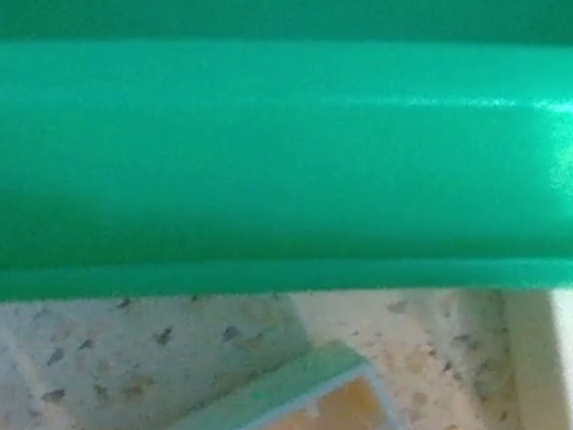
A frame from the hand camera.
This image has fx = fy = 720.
how much farther the spot at pixel (511, 388) is than the spot at pixel (322, 248) - 1.4 inches.
Euclidean the spot at pixel (390, 346)–the spot at pixel (281, 250) - 1.6 inches.
the spot at pixel (43, 361) to the spot at pixel (355, 17) straight line - 2.5 inches.
the spot at pixel (43, 361) distance from viewpoint - 3.8 inches.
the spot at pixel (281, 250) camera distance - 2.7 inches.
Distance (the spot at pixel (322, 248), the spot at pixel (511, 388)) - 2.0 inches.
the spot at pixel (390, 346) distance from lens - 4.0 inches.
